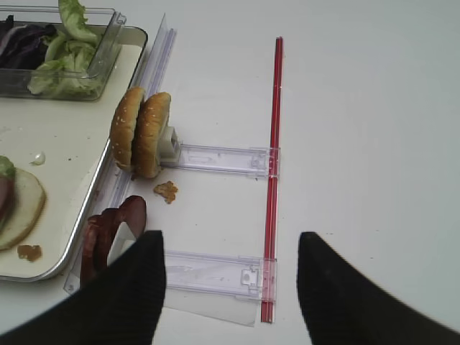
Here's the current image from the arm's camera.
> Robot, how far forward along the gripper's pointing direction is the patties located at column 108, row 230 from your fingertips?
15.5cm.
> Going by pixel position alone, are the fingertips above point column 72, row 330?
Yes.
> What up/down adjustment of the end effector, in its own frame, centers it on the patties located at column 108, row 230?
Down: 8.8cm.
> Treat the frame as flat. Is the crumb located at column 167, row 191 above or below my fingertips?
Above.
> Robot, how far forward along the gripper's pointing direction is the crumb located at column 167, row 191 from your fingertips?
24.1cm.
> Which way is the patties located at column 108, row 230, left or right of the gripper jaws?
Left.
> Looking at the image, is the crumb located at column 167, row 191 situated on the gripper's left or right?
Left.
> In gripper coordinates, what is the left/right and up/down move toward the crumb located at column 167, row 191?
Left: 6.8cm and down: 9.5cm.
